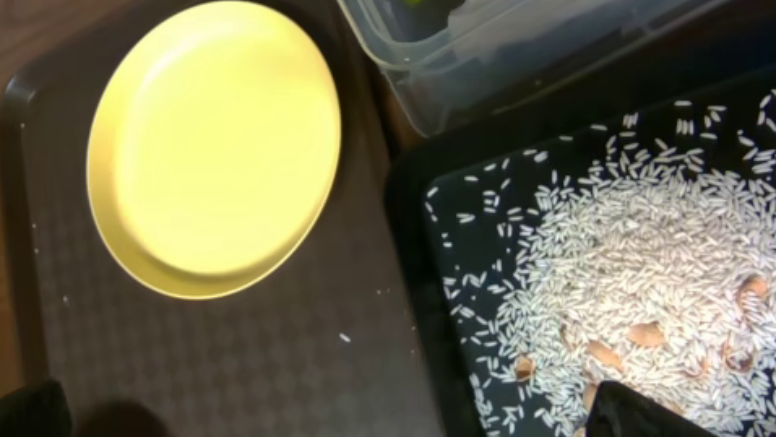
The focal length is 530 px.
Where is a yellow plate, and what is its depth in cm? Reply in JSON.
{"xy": [216, 137], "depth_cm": 33.6}
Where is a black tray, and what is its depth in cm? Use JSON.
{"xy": [591, 103], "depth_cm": 25.3}
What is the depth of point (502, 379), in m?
0.260
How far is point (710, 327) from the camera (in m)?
0.227
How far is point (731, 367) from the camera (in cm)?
22.2
